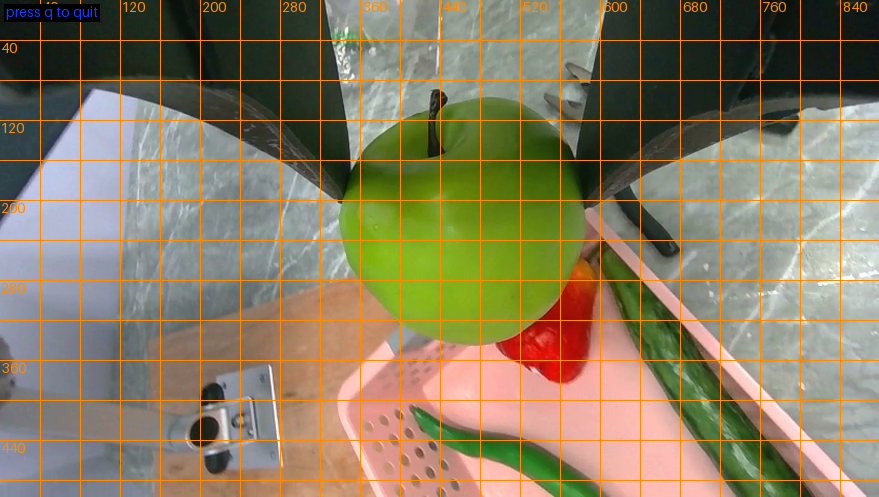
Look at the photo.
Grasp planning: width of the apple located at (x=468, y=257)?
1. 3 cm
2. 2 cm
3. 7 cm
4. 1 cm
3. 7 cm
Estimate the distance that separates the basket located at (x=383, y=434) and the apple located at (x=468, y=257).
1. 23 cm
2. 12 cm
1. 23 cm
